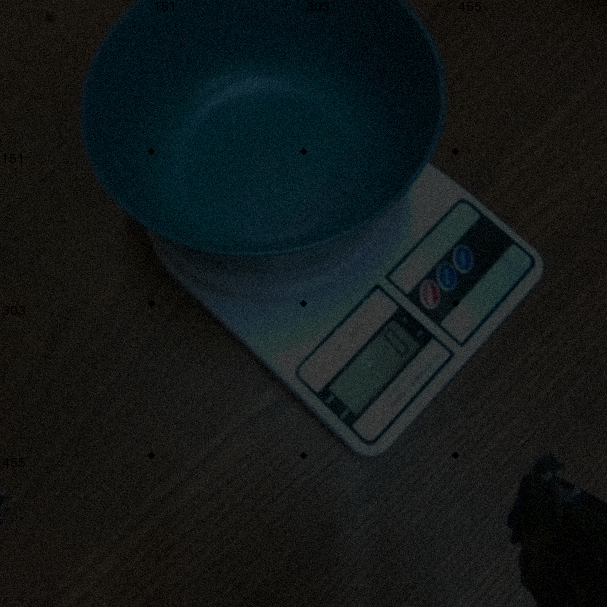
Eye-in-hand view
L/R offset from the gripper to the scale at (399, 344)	Right: 2.8 inches.
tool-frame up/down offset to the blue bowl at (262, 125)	Up: 1.0 inches.
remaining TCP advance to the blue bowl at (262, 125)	10.2 inches.
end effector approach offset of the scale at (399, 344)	7.2 inches.
